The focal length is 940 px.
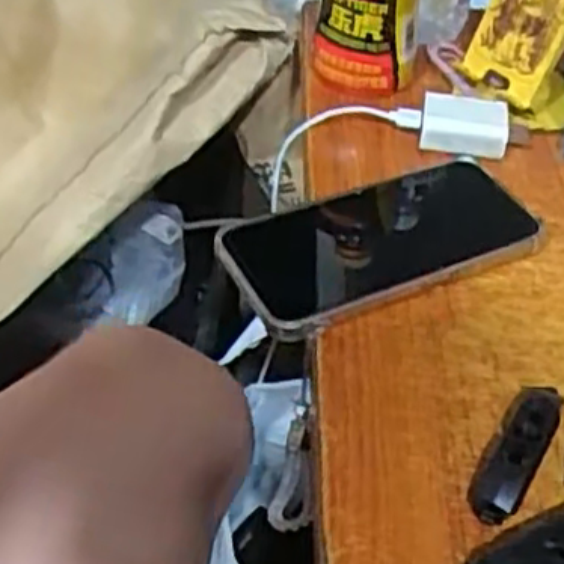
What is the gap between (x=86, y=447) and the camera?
398 mm

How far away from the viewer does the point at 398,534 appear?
381 millimetres

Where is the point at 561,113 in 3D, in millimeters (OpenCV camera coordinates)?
(186, -112, 609)

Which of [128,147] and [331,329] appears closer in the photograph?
[331,329]

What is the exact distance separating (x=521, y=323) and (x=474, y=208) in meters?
0.294

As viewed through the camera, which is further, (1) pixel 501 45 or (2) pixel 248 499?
(2) pixel 248 499

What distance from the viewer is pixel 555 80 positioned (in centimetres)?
64.7

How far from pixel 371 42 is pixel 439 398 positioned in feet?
0.834

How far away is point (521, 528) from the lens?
378mm

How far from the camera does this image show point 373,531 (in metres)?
0.382

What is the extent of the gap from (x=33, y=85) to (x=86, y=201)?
0.162m

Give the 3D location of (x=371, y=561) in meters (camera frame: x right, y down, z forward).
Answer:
(0.036, 0.110, 0.372)

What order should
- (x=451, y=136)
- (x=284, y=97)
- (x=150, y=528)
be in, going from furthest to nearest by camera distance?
(x=284, y=97) > (x=451, y=136) > (x=150, y=528)

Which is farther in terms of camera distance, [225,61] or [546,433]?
[225,61]

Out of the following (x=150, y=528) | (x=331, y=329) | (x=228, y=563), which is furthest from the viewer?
(x=228, y=563)

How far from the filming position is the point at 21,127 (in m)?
0.826

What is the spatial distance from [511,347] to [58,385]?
0.214 m

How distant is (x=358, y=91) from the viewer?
0.609m

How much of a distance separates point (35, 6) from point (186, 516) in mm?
586

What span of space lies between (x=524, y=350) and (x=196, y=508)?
0.178m

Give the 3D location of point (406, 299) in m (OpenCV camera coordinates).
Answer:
(0.064, 0.009, 0.477)

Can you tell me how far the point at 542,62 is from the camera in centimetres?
57.3

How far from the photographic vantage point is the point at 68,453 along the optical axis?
398 mm
